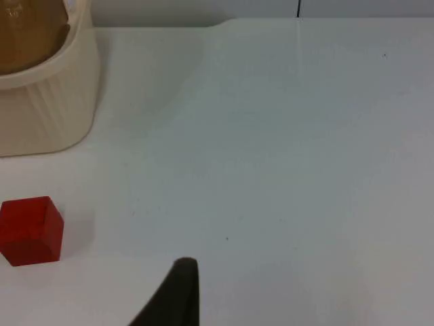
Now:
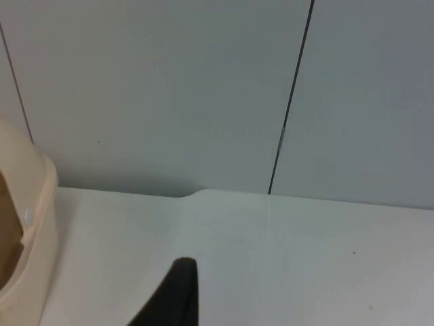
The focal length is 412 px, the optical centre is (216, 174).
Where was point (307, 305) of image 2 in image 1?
[338, 97]
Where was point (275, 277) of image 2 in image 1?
[307, 79]
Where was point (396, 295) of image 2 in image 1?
[427, 84]
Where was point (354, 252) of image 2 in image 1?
[385, 56]
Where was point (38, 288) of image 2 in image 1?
[87, 83]
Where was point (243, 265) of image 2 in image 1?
[275, 73]
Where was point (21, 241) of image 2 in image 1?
[67, 23]
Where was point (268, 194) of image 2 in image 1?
[297, 17]
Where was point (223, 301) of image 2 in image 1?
[257, 99]
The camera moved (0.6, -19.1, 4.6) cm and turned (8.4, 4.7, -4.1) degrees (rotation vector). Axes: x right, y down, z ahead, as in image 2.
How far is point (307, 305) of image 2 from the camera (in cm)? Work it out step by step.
Match in image 1: (338, 97)
Lens distortion: small
Without the rotation = (338, 97) rotated by (-8.4, -4.7, 4.1) degrees = (303, 167)
Disparity in y = 167 − 305 = -138 px
Pixels from centre = 167 − 174 = -7 px
Depth = (focal length × move down − pixels from centre × move ahead) ÷ disparity = (412 × (-19.1) − (-7) × 4.6) ÷ (-138) = (-7869.2 − (-32.2)) ÷ (-138) = -7837 ÷ (-138) = 56.8 cm
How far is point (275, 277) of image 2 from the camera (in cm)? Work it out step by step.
Match in image 1: (307, 79)
Lens distortion: small
Without the rotation = (307, 79) rotated by (-8.4, -4.7, 4.1) degrees = (275, 147)
Disparity in y = 147 − 277 = -130 px
Pixels from centre = 147 − 174 = -27 px
Depth = (focal length × move down − pixels from centre × move ahead) ÷ disparity = (412 × (-19.1) − (-27) × 4.6) ÷ (-130) = (-7869.2 − (-124.2)) ÷ (-130) = -7745 ÷ (-130) = 59.6 cm
